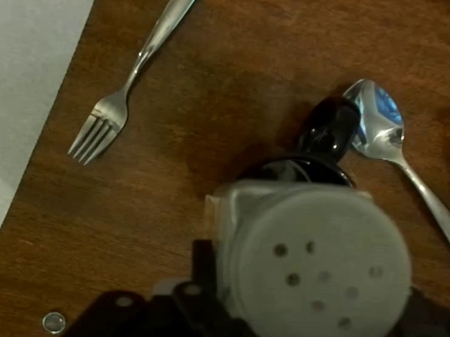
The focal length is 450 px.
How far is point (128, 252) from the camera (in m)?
0.35
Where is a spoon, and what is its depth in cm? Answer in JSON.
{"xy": [377, 142], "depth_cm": 31.5}
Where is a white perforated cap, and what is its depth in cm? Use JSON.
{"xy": [321, 266], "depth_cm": 12.3}
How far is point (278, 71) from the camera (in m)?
0.32
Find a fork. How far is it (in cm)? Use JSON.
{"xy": [107, 120], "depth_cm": 32.8}
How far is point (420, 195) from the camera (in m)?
0.33
